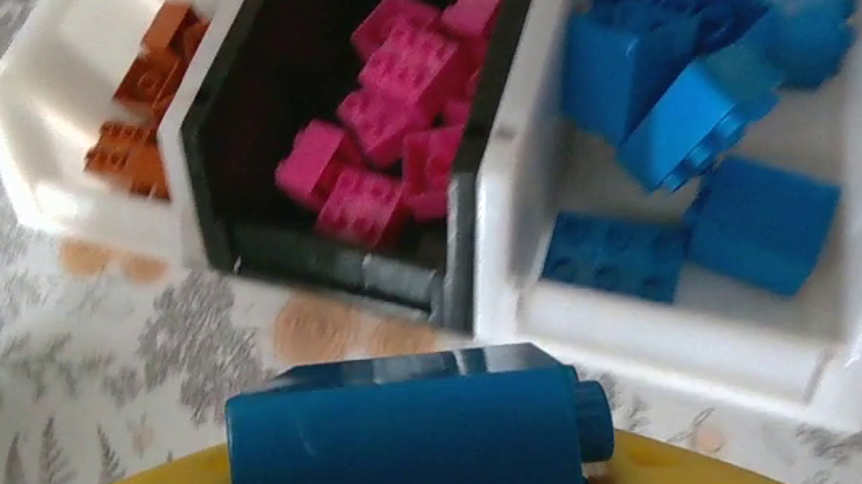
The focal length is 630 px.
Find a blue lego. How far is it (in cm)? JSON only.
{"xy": [761, 220], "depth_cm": 21.0}
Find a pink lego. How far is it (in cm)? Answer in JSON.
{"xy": [365, 215], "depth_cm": 26.5}
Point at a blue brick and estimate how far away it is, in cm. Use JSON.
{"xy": [720, 94], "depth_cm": 18.9}
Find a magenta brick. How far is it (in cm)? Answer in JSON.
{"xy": [397, 5], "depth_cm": 30.6}
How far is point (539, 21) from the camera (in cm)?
21.3
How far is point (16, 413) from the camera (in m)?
0.30
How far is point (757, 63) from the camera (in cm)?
20.3
